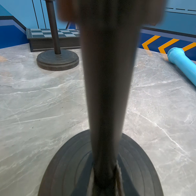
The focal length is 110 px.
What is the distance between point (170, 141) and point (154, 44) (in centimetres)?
53.2

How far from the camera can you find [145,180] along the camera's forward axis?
10.4 centimetres

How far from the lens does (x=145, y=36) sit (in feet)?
1.77

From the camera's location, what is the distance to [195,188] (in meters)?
0.11

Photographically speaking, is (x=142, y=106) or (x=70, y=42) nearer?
(x=142, y=106)

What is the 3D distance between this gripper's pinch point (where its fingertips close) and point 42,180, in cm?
6.6

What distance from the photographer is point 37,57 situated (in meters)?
0.30

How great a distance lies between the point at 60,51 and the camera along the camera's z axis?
0.31 m

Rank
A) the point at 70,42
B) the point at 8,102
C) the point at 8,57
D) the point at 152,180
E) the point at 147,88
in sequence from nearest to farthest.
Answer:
1. the point at 152,180
2. the point at 8,102
3. the point at 147,88
4. the point at 8,57
5. the point at 70,42

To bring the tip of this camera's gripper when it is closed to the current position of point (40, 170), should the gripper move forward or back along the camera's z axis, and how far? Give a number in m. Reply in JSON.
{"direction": "forward", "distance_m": 0.026}

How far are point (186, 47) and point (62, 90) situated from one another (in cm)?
57.7

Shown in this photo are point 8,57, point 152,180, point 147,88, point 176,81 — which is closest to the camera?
point 152,180

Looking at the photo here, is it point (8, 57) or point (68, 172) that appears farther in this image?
point (8, 57)

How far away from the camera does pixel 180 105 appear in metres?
0.21

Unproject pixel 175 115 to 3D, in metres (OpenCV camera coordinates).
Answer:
(0.141, 0.029, 0.190)

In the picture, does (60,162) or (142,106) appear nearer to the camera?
(60,162)

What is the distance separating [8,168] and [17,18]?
0.50 metres

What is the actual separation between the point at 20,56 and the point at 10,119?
24.1 cm

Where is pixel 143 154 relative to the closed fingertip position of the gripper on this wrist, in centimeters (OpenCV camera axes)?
(4.6, 1.2, 2.8)

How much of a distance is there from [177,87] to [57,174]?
298mm

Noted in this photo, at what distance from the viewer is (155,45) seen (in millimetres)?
536

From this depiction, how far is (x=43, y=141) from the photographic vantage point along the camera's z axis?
14.6cm

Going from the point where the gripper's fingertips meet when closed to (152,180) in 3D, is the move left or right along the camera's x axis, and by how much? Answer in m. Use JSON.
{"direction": "right", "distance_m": 0.047}

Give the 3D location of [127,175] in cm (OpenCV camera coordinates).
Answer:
(1.8, 4.6, 6.8)

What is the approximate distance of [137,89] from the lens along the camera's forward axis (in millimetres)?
244

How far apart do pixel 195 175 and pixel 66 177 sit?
5.66 inches

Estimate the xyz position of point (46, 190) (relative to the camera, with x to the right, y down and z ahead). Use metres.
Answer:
(-0.045, 0.077, 0.103)
